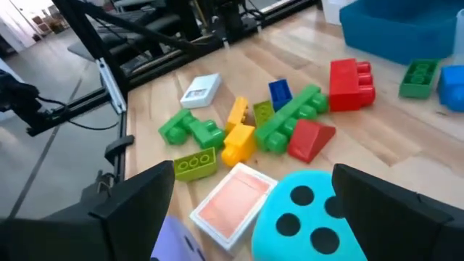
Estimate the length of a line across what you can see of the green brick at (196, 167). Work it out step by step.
Real size ~ 3.5 cm
Opposite edges: (192, 154), (200, 178)
Size in the image = sqrt((200 - 192)**2 + (178 - 154)**2) = 25 px
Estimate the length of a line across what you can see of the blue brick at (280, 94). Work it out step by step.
Real size ~ 3.2 cm
Opposite edges: (271, 97), (290, 91)
Size in the image = sqrt((290 - 271)**2 + (97 - 91)**2) = 20 px
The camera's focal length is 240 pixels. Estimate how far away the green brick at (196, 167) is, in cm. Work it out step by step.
Distance = focal length * real size / size in the image = 240 * 3.5 / 25 = 33.6 cm
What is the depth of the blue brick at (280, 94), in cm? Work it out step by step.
Distance = focal length * real size / size in the image = 240 * 3.2 / 20 = 38.4 cm
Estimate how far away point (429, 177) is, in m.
0.24
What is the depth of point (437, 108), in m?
0.29
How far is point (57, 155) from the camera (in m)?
2.32
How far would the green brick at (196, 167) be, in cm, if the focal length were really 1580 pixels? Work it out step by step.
Distance = focal length * real size / size in the image = 1580 * 3.5 / 25 = 221.2 cm
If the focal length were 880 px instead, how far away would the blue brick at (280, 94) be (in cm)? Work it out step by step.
Distance = focal length * real size / size in the image = 880 * 3.2 / 20 = 140.8 cm
